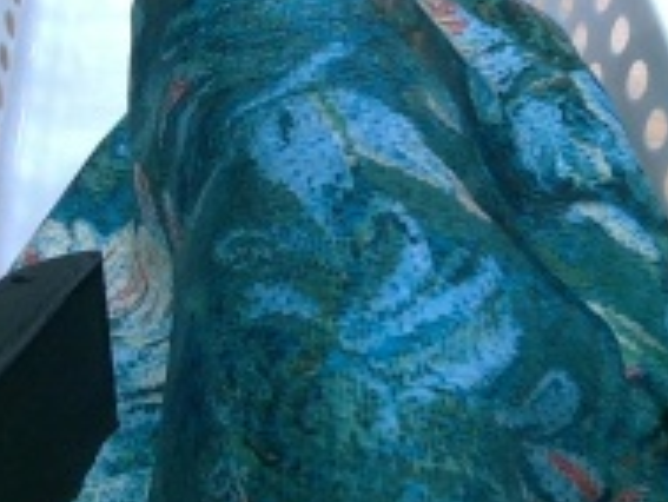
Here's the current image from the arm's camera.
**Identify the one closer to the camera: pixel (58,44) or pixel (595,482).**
pixel (595,482)

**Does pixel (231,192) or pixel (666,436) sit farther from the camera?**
pixel (666,436)

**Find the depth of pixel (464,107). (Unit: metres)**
0.127 m

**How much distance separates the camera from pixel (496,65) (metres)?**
0.154 m

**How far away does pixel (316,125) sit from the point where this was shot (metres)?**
0.104 m

